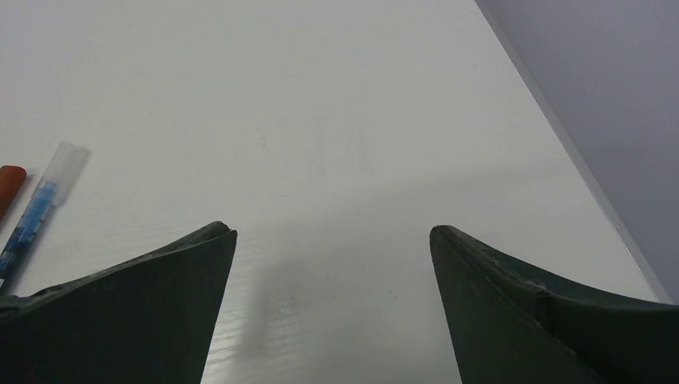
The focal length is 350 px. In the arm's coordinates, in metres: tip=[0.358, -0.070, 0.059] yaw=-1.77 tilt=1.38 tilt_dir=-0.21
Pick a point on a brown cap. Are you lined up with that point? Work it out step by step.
Brown cap: pixel (18, 176)
Going straight down, the gripper lands at: (327, 270)
Error right in the image: about -0.190 m
Error up in the image: about 0.051 m
Image right, in the arm's axes = (cos(yaw), sin(yaw)) = (cos(-1.77), sin(-1.77)) = (-0.198, -0.980)
Image up, in the arm's axes = (-sin(yaw), cos(yaw)) = (0.980, -0.198)
Move = error right * image right + error up * image up = -0.190 * (-0.198, -0.980) + 0.051 * (0.980, -0.198) = (0.088, 0.176) m
New position = tip + move = (0.358, -0.070) + (0.088, 0.176) = (0.446, 0.106) m
Length of the move = sqrt(0.088^2 + 0.176^2) = 0.197 m
Lined up (within 0.02 m)? 0.197 >= 0.02, so no
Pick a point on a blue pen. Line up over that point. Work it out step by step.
Blue pen: pixel (66, 163)
Going straight down, the gripper lands at: (327, 270)
Error right in the image: about -0.170 m
Error up in the image: about 0.066 m
Image right, in the arm's axes = (cos(yaw), sin(yaw)) = (cos(-1.77), sin(-1.77)) = (-0.198, -0.980)
Image up, in the arm's axes = (-sin(yaw), cos(yaw)) = (0.980, -0.198)
Move = error right * image right + error up * image up = -0.170 * (-0.198, -0.980) + 0.066 * (0.980, -0.198) = (0.098, 0.154) m
New position = tip + move = (0.358, -0.070) + (0.098, 0.154) = (0.456, 0.084) m
Length of the move = sqrt(0.098^2 + 0.154^2) = 0.183 m
Lined up before the move (within 0.02 m)? 0.183 >= 0.02, so no
